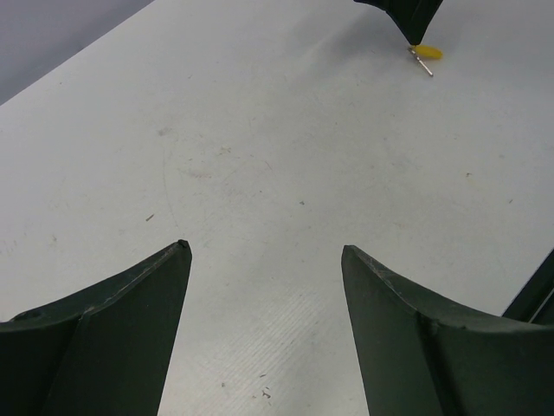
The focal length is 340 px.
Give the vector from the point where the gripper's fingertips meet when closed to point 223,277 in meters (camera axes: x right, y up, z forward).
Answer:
(-0.051, -0.054, 0.219)

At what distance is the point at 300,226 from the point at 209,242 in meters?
0.106

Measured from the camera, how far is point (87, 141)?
48.0cm

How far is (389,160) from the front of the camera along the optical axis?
40.1cm

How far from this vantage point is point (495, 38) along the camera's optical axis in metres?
0.459

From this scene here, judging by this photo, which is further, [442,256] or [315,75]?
[315,75]

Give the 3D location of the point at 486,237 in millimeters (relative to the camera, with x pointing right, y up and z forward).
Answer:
(219, -26, 348)

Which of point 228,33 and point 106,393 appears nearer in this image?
point 106,393

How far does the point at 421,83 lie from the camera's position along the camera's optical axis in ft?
1.454

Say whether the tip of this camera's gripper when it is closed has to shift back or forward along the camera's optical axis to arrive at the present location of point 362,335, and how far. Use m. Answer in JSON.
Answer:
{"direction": "back", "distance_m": 0.033}

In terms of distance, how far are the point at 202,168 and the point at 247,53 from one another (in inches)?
8.14

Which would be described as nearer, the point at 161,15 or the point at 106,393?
the point at 106,393

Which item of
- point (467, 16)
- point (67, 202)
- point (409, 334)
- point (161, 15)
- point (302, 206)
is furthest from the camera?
point (161, 15)

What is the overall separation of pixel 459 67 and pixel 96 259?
1.707 ft

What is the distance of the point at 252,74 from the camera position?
492 mm

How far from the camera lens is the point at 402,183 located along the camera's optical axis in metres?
0.387

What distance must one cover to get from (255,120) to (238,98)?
0.163ft

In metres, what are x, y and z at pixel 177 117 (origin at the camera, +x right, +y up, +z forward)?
(-0.137, 0.132, 0.475)

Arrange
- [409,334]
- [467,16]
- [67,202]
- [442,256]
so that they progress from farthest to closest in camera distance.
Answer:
1. [467,16]
2. [67,202]
3. [442,256]
4. [409,334]

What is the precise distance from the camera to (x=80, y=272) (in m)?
0.394

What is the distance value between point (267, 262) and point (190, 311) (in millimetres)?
96

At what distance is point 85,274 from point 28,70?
1.295 feet

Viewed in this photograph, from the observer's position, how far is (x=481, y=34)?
1.527ft

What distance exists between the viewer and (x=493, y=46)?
454 millimetres

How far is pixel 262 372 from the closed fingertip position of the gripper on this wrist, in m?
0.221

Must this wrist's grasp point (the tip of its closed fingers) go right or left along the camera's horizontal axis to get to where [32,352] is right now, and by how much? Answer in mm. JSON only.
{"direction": "left", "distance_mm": 35}

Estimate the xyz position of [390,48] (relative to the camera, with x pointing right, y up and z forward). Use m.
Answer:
(0.163, 0.231, 0.477)
